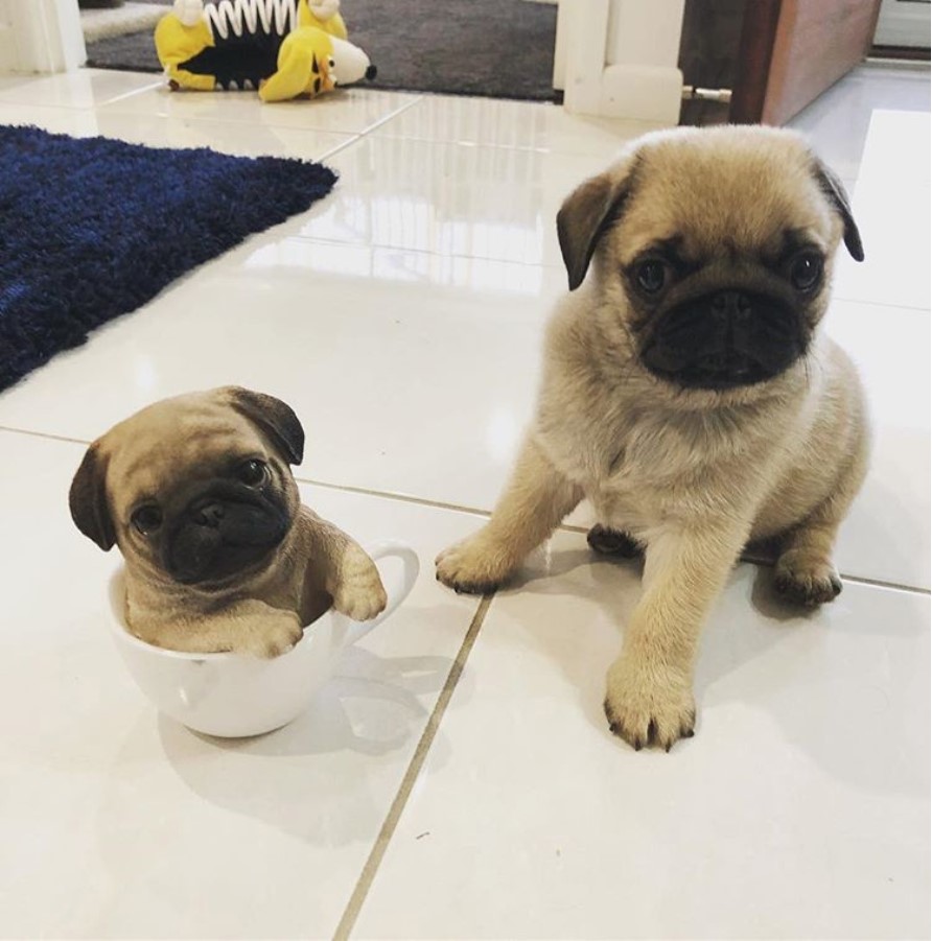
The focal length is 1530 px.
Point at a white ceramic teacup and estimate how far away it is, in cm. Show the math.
Location: (250, 678)
Edge pixels: (147, 695), (413, 586)
Span in pixels = sqrt((413 - 147)^2 + (695 - 586)^2) = 287 px
Actual span: about 10.5 cm
Distance = focal length * actual span / span in pixels = 1530 * 10.5 / 287 = 56.0 cm
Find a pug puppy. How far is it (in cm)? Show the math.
Location: (688, 398)
Edge pixels: (629, 740), (738, 126)
Span in pixels = sqrt((738 - 629)^2 + (740 - 126)^2) = 624 px
Actual span: about 25.4 cm
Distance = focal length * actual span / span in pixels = 1530 * 25.4 / 624 = 62.3 cm
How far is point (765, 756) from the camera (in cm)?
60.6
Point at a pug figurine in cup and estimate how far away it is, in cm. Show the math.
Location: (216, 527)
Edge pixels: (113, 427), (367, 618)
Span in pixels = sqrt((367 - 113)^2 + (618 - 427)^2) = 318 px
Actual span: about 11.0 cm
Distance = focal length * actual span / span in pixels = 1530 * 11.0 / 318 = 52.9 cm
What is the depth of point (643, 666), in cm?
62.0
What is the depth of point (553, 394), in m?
0.652
